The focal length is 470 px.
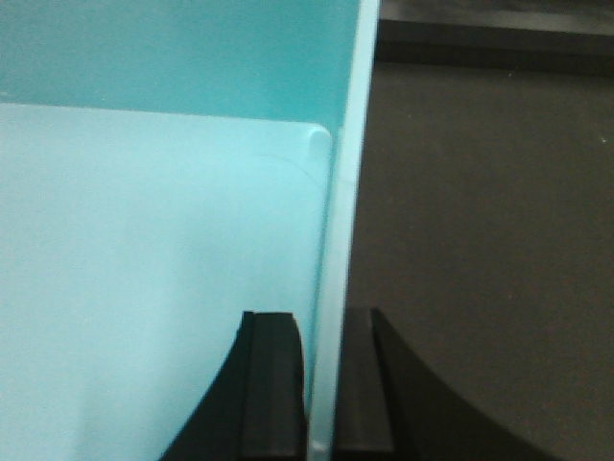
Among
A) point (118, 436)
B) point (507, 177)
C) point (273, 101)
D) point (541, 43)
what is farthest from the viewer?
point (541, 43)

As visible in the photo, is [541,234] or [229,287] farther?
[541,234]

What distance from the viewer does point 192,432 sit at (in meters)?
0.071

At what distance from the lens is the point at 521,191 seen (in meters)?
0.634

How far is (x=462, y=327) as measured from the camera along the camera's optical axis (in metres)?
0.520

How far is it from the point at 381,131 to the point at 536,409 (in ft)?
1.383

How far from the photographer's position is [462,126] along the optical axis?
724 mm

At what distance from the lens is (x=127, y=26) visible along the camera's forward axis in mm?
193

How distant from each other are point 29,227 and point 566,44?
0.793 meters

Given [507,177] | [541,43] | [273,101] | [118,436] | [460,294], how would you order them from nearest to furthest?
[118,436] → [273,101] → [460,294] → [507,177] → [541,43]

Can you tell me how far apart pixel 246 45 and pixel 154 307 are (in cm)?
11.4

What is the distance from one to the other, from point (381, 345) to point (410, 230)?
511mm

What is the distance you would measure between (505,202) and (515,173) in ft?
0.221

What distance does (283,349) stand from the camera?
9.5 cm

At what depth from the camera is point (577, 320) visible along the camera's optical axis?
498 mm

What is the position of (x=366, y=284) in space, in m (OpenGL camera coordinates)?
(0.074, -0.084, -0.572)

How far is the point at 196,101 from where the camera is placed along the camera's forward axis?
222 millimetres

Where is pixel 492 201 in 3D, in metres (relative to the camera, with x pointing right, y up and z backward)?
(0.241, 0.018, -0.612)

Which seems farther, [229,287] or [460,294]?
[460,294]

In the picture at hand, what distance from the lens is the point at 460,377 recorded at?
0.512 m

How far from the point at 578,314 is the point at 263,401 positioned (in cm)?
52.1

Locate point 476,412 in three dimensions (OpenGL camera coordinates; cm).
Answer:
(2.7, -3.1, -7.6)
